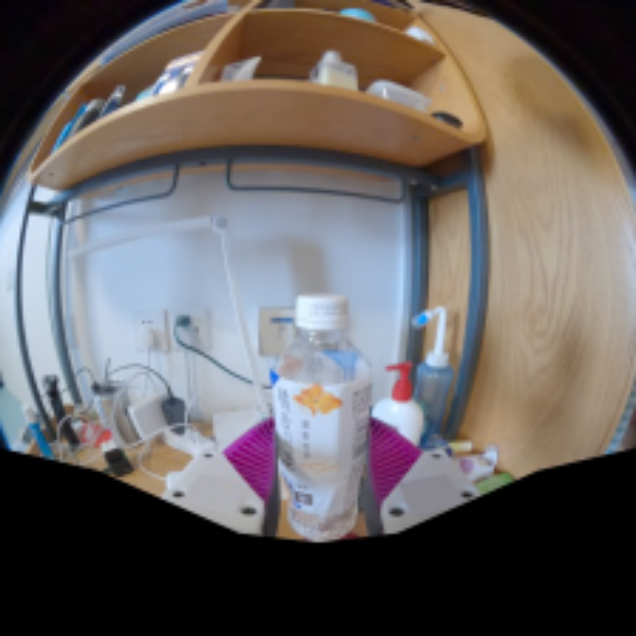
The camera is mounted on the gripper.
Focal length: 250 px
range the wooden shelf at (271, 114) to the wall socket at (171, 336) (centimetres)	41.8
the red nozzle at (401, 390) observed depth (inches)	11.9
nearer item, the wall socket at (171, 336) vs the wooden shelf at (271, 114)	wooden shelf
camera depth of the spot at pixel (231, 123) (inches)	8.8
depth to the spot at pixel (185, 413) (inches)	14.3
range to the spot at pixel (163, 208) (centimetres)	38.1
